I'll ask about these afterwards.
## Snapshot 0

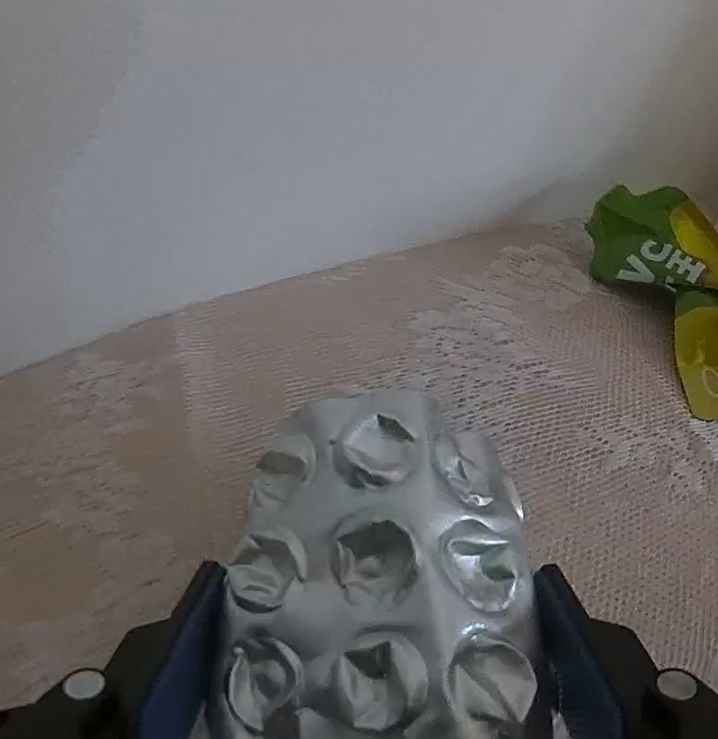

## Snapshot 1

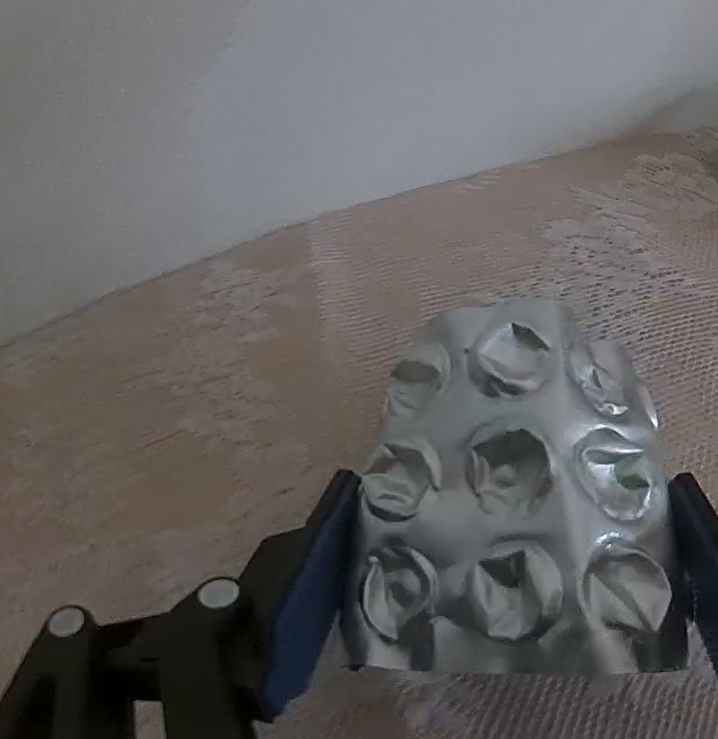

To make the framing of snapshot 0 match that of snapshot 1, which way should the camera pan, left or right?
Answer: Left
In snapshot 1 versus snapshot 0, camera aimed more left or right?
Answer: Left
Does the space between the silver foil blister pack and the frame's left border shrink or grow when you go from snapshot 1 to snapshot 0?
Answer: Shrink
